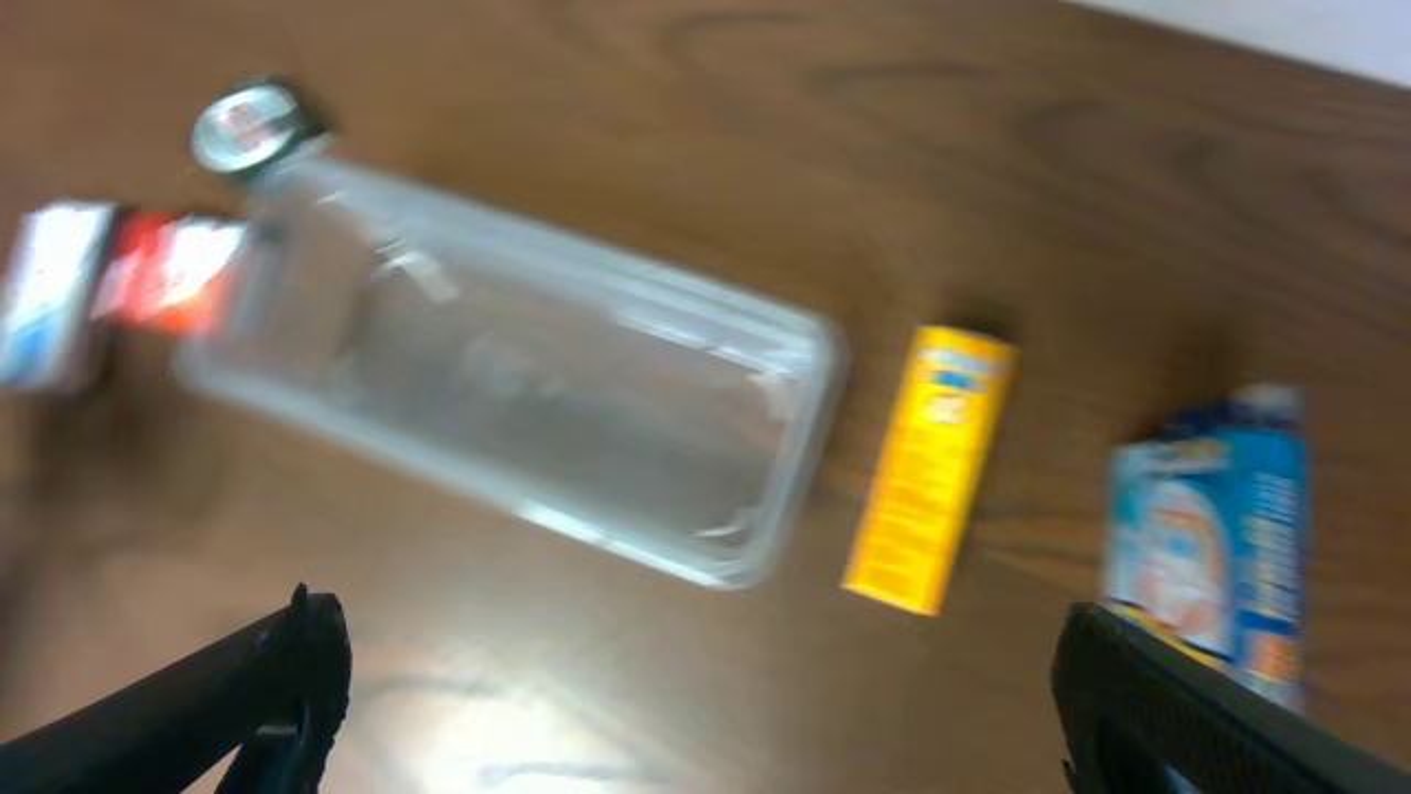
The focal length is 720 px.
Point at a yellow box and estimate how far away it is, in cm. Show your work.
Pixel: (957, 360)
Endpoints: (888, 604), (970, 331)
Span in the image = sqrt((970 - 888)^2 + (604 - 331)^2) = 285 px
True span: about 14.3 cm
Depth = focal length * true span / span in the image = 720 * 14.3 / 285 = 36.1 cm
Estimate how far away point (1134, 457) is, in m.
0.386
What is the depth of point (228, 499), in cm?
45.3
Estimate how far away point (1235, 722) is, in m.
0.064
